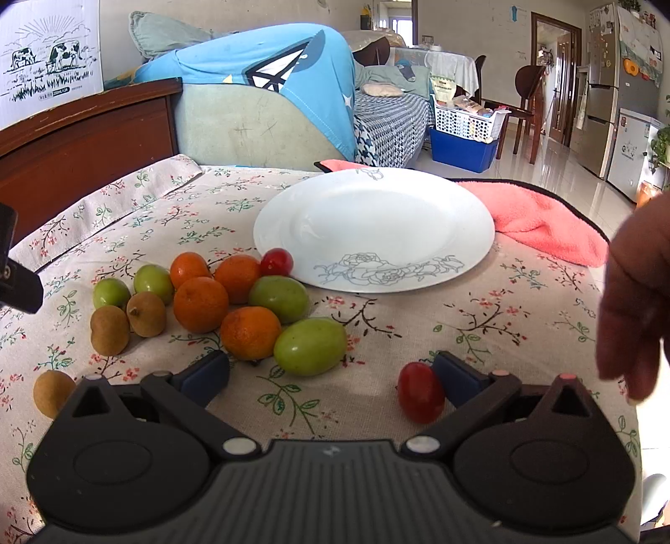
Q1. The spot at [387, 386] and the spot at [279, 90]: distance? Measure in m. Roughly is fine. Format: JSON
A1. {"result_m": 0.42}

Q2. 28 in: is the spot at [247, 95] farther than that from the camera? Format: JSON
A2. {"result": false}

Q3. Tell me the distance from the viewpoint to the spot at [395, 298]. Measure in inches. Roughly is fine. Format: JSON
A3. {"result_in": 8}

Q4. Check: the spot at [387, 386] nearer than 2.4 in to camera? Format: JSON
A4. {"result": false}

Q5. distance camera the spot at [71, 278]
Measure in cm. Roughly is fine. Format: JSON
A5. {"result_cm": 22}

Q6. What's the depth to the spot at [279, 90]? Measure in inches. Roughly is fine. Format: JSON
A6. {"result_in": 15}

